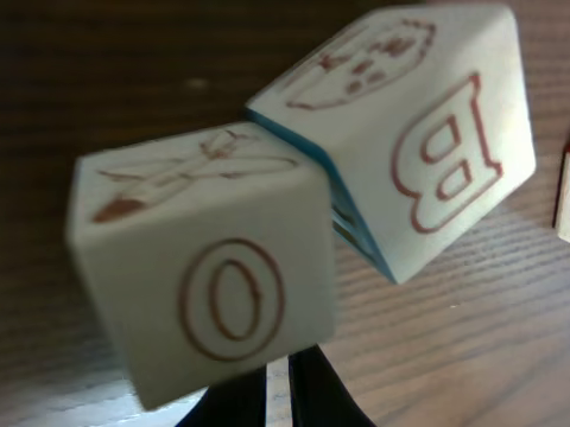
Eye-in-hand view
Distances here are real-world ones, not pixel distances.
The distance from pixel x=80, y=75 to pixel x=341, y=363 is 4 in.
From the lens, pixel x=341, y=363 is about 4 in away.
Of pixel x=301, y=338 and pixel x=540, y=65, the one sitting further away is pixel x=540, y=65.
Pixel x=55, y=335 is at a depth of 3 in.
distance from pixel x=51, y=171 to pixel x=412, y=408 is roughly 5 in
Seen from the camera, pixel x=412, y=408 lies at a depth of 5 in.
In camera coordinates, pixel x=80, y=75 has a depth of 2 in.
